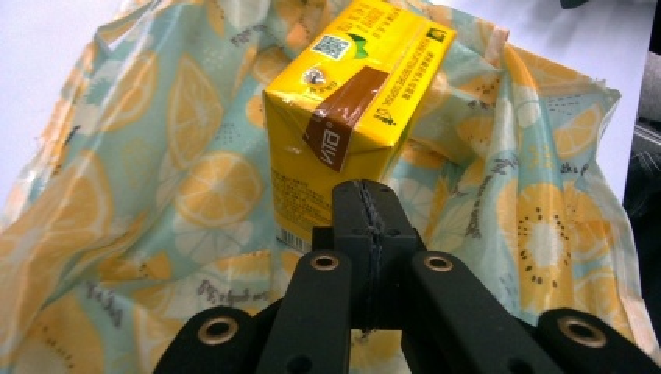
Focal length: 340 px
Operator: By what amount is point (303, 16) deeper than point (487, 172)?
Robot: Around 8.7 cm
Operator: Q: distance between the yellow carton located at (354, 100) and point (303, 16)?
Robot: Around 13.0 cm
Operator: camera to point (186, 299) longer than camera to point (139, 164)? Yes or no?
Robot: Yes
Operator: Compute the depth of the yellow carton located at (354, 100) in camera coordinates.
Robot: Around 12.0 cm
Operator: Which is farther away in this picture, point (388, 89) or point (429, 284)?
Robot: Point (388, 89)
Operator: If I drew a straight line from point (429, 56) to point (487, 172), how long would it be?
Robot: Around 5.2 cm
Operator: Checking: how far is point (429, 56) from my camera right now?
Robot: Around 13.7 cm
